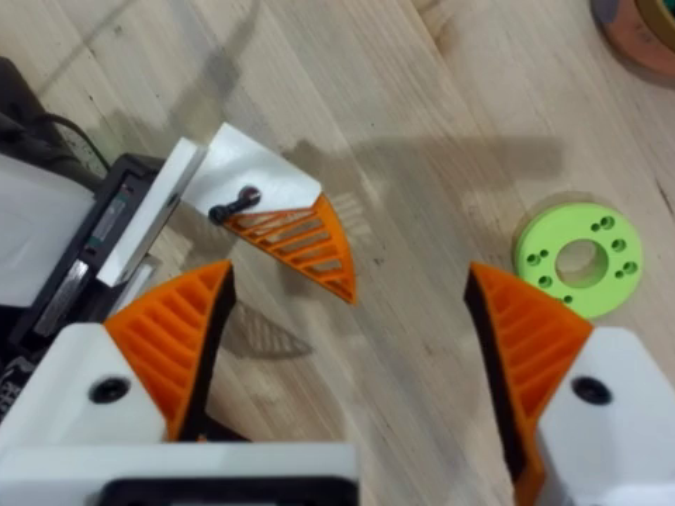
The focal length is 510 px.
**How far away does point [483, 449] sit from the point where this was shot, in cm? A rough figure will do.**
40 centimeters

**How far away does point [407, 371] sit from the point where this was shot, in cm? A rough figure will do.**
40 centimeters

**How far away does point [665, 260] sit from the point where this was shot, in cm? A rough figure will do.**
36 centimeters

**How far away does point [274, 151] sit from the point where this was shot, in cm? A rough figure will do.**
37 centimeters

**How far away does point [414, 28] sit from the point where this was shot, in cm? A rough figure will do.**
35 centimeters

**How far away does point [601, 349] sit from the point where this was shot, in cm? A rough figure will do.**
12 centimeters

